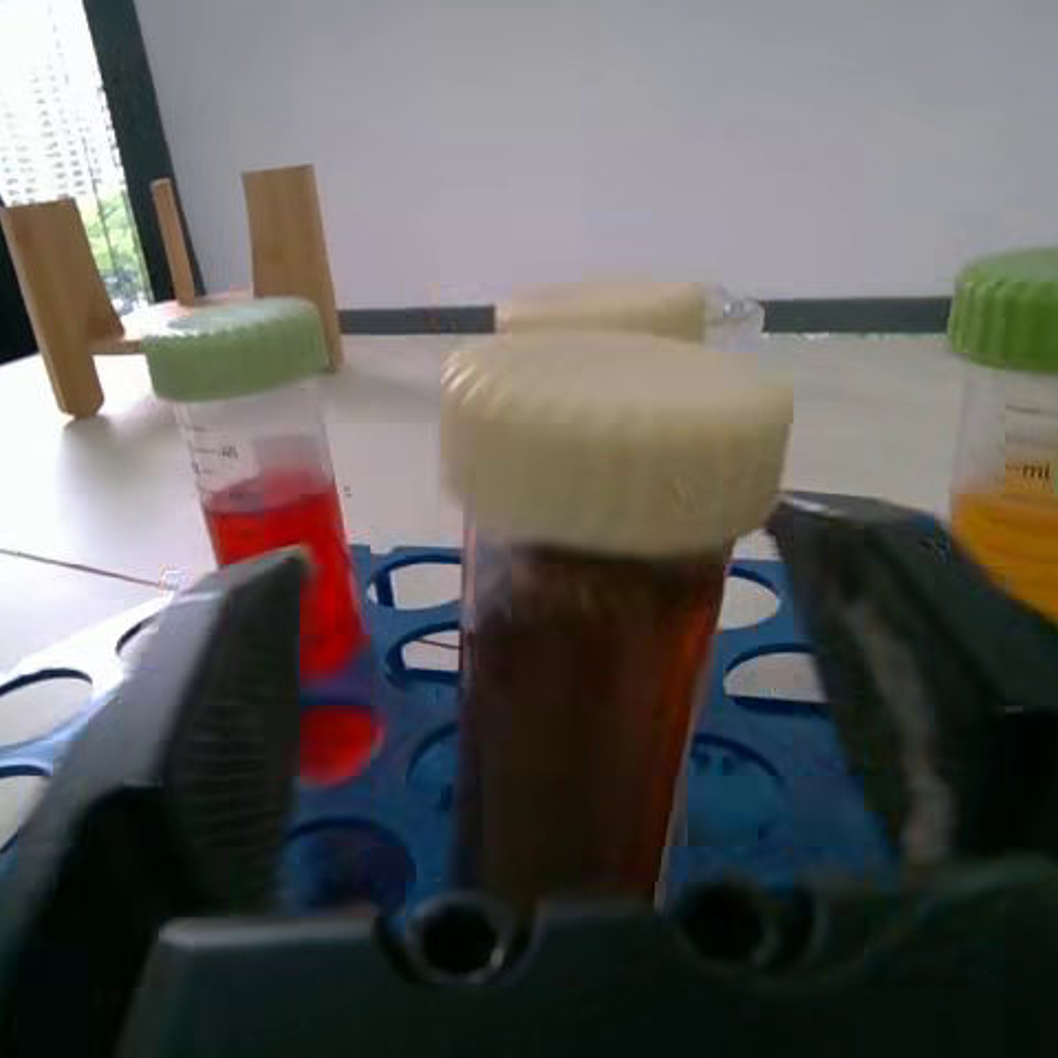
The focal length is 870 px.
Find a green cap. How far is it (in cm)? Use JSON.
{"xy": [243, 347], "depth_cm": 15.7}
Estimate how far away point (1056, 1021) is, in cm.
4.6
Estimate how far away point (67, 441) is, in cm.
51.8
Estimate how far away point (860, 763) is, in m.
0.080
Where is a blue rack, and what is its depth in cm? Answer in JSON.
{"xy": [761, 827], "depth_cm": 12.5}
